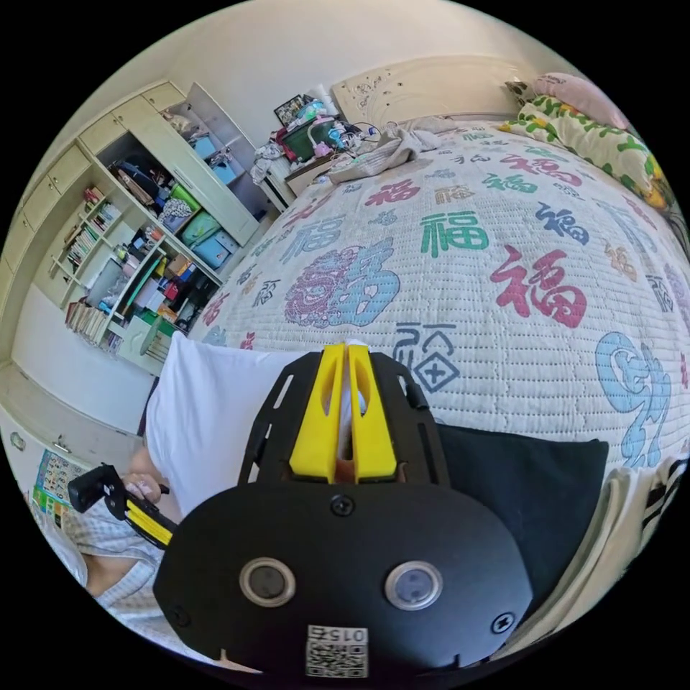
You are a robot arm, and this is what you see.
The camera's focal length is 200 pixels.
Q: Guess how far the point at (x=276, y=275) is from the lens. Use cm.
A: 41.7 cm, roughly.
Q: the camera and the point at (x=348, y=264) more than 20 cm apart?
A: Yep
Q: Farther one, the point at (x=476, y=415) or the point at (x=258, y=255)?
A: Probably the point at (x=258, y=255).
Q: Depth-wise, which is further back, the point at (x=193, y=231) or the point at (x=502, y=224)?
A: The point at (x=193, y=231) is further.
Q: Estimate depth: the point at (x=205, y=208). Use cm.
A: Depth: 145.4 cm.
